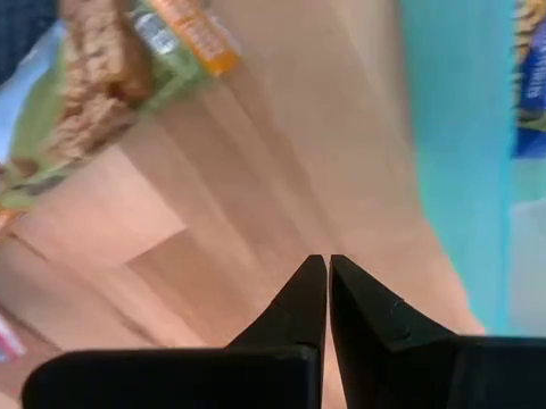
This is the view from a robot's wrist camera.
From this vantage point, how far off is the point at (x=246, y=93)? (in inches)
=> The point at (x=246, y=93) sits about 5in away.
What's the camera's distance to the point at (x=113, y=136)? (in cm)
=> 12cm from the camera.
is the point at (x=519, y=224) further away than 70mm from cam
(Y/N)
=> Y
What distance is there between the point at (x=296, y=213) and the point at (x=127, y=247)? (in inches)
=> Close to 3in.
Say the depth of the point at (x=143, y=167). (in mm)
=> About 139mm from the camera.
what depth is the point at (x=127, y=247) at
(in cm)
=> Approximately 15cm.
